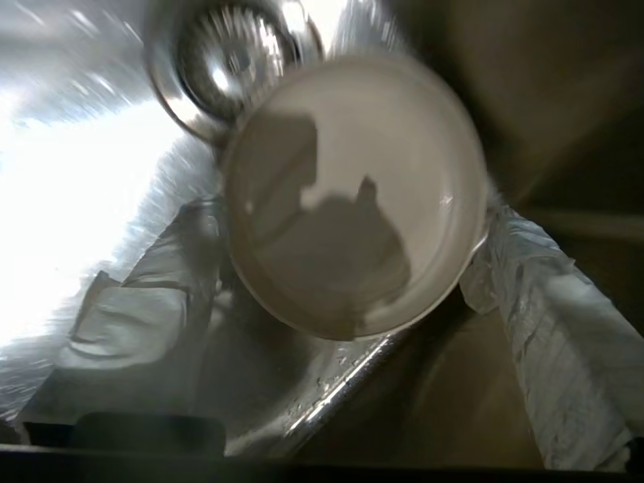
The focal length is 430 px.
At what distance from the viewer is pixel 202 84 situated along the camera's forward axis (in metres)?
0.284

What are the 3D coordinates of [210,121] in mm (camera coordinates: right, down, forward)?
(-75, -80, 290)

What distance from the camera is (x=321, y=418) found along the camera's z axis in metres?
0.352

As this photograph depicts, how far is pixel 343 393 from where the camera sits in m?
0.357

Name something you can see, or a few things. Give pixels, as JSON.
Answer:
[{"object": "plate", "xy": [355, 194]}]

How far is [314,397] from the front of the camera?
35.1cm

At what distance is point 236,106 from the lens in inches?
11.38

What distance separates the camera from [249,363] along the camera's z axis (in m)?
0.332

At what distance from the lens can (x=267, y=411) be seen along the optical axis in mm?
339

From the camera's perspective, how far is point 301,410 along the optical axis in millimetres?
348
